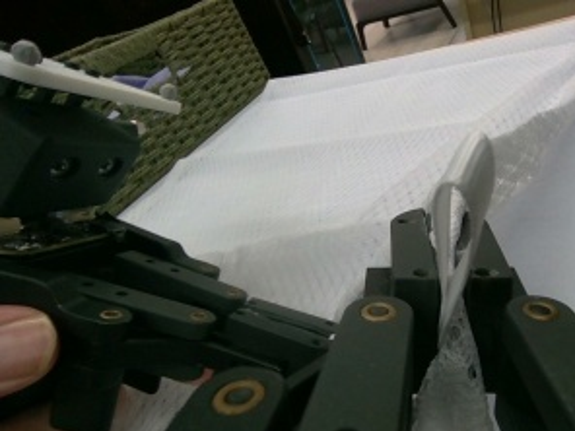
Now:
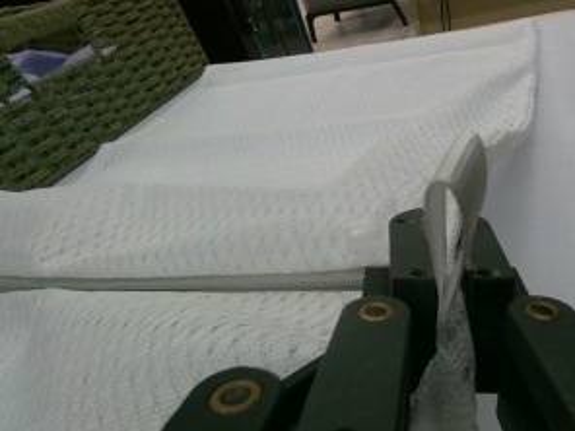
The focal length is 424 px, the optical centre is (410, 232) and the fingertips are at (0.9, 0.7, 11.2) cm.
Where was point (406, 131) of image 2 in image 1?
[460, 136]
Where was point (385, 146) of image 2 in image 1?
[439, 152]
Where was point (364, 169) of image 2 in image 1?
[418, 176]
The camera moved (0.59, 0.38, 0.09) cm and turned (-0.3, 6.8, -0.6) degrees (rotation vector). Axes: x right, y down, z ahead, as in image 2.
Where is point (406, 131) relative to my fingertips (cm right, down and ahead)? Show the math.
Match in image 1: (460, 136)
Lens distortion: small
With the camera's turn undone = (460, 136) rotated by (0.3, -6.8, 0.6) degrees = (410, 135)
Shift in x = 410 - 406 = 4 px, too small to triangulate
Depth ~ 27.2 cm
Right of the camera = (x - centre x) * depth / focal length = (406 - 410) * 27.2 / 424 = -0.3 cm
Down from the camera = (y - centre y) * depth / focal length = (131 - 232) * 27.2 / 424 = -6.5 cm
Offset = (right, down, depth) - fingertips = (-0.3, -6.5, 27.2) - (0.9, 0.7, 11.2) = (-1.2, -7.2, 16.0) cm
If I closed now, would that point be between the fingertips? no
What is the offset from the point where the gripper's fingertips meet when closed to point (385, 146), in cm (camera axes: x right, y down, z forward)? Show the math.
Match in image 1: (439, 152)
Lens distortion: small
With the camera's turn undone = (439, 152) rotated by (0.3, -6.8, 0.6) degrees = (389, 150)
Shift in x = 389 - 385 = 4 px, too small to triangulate
Depth ~ 26.1 cm
Right of the camera = (x - centre x) * depth / focal length = (385 - 410) * 26.1 / 424 = -1.5 cm
Down from the camera = (y - centre y) * depth / focal length = (146 - 232) * 26.1 / 424 = -5.3 cm
Offset = (right, down, depth) - fingertips = (-1.5, -5.3, 26.1) - (0.9, 0.7, 11.2) = (-2.4, -6.0, 14.9) cm
If I closed now, would that point be between the fingertips? no
